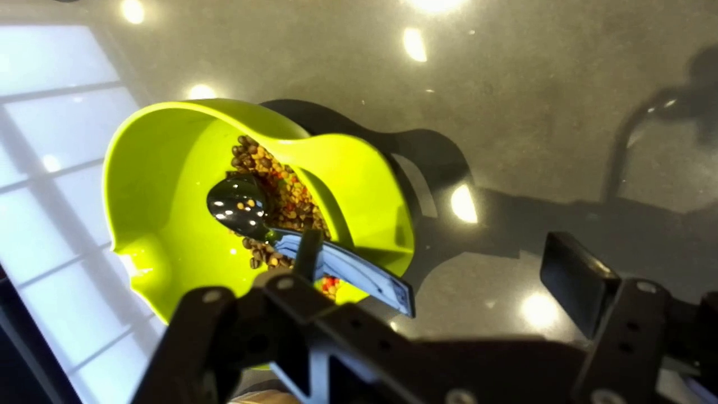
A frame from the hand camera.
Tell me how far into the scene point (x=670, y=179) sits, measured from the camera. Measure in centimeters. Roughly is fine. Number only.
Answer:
21
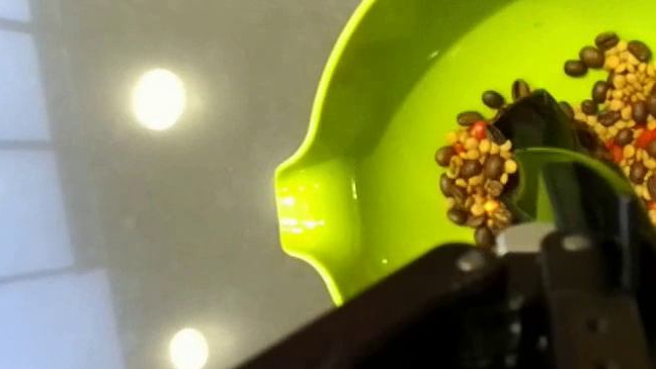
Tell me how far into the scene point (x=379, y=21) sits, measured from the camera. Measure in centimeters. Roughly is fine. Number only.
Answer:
29
